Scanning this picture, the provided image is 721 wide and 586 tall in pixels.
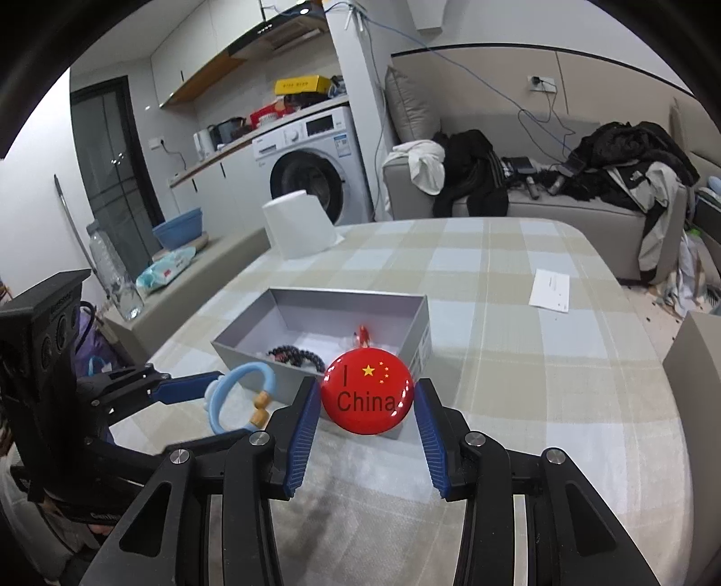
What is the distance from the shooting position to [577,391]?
17.6cm

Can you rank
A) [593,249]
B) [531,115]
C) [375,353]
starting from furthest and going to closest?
[531,115]
[593,249]
[375,353]

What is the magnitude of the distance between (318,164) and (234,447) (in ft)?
4.368

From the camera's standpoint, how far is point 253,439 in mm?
75

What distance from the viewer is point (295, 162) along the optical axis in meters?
1.208

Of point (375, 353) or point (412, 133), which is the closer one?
point (375, 353)

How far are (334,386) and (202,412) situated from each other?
0.219m

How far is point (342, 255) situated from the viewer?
492 mm

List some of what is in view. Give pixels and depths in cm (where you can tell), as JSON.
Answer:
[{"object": "white upturned cup", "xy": [298, 230], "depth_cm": 50.6}, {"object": "small red trinket", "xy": [363, 336], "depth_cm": 26.6}, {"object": "white paper slip", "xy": [550, 291], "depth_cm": 28.3}, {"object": "washing machine", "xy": [311, 171], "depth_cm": 124.3}, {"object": "checked tablecloth", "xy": [518, 361], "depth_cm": 22.1}, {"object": "black bead bracelet", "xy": [295, 354]}]

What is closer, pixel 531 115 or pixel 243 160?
pixel 531 115

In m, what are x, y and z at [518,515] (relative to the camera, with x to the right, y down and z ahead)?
(0.093, 0.126, 0.120)

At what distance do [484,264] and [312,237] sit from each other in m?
0.323

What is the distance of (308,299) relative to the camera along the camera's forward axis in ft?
0.937

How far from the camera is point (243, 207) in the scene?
159.5cm

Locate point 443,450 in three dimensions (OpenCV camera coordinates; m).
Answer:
(0.022, 0.041, 0.073)

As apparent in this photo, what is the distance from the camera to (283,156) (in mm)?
1193

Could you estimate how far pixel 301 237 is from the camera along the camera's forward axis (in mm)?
513

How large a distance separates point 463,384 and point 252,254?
1.894ft
